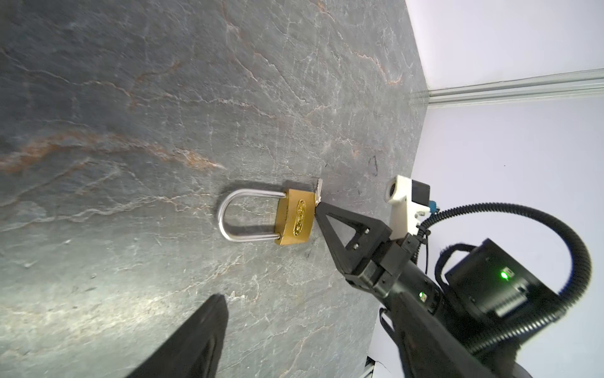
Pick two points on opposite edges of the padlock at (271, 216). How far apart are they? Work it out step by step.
Real size: about 5.0 cm
Edges: (268, 191), (274, 240)
Apparent size = sqrt((274 - 268)^2 + (240 - 191)^2) = 49 px
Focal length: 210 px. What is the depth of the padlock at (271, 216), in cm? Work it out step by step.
Depth = focal length * real size / apparent size = 210 * 5.0 / 49 = 21.4 cm
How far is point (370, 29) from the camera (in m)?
0.321
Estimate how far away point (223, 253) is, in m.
0.190
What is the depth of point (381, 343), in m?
0.553
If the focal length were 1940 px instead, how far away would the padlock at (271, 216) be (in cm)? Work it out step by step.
Depth = focal length * real size / apparent size = 1940 * 5.0 / 49 = 198.0 cm
